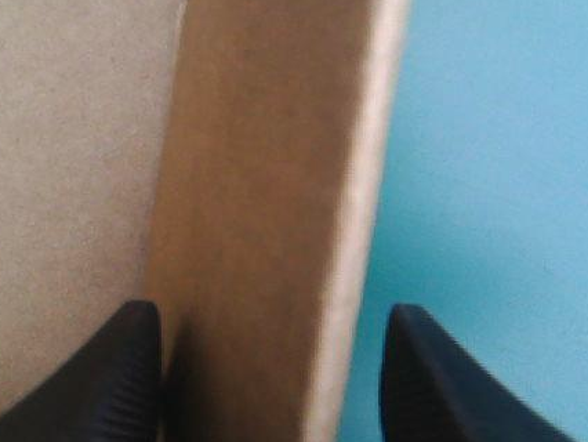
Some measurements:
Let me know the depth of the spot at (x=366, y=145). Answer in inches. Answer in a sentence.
From where the picture was taken, the spot at (x=366, y=145) is about 3.1 inches away.
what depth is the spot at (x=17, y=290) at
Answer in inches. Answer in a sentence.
In camera coordinates, the spot at (x=17, y=290) has a depth of 6.8 inches.
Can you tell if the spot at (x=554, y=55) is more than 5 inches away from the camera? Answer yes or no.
Yes.
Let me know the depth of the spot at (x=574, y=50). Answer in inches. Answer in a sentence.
The distance between the lens and the spot at (x=574, y=50) is 6.6 inches.
